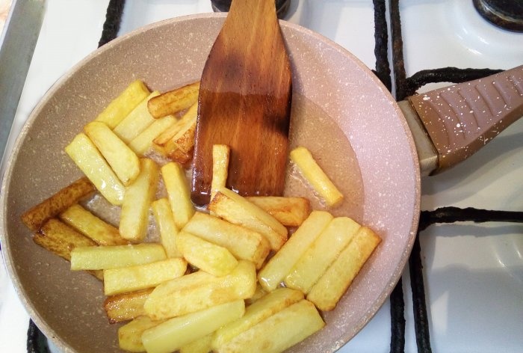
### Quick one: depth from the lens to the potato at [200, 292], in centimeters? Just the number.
42.6

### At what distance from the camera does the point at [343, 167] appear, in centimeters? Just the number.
51.0

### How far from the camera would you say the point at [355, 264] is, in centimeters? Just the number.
44.4

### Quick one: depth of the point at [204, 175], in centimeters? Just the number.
48.9

